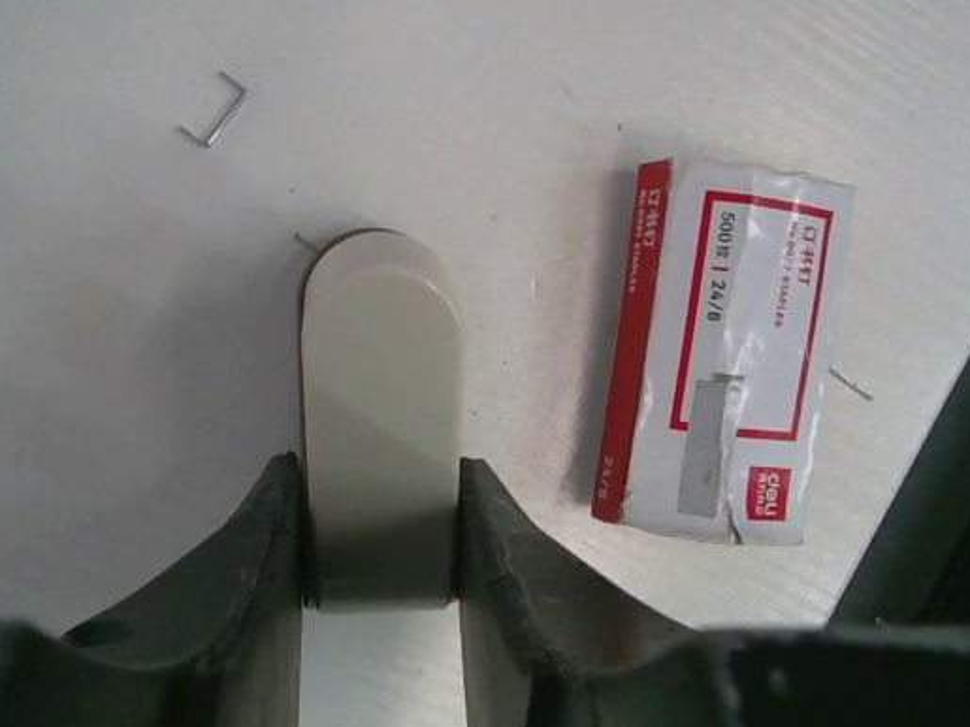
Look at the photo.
the box_width: 4cm
the box length estimate: 7cm
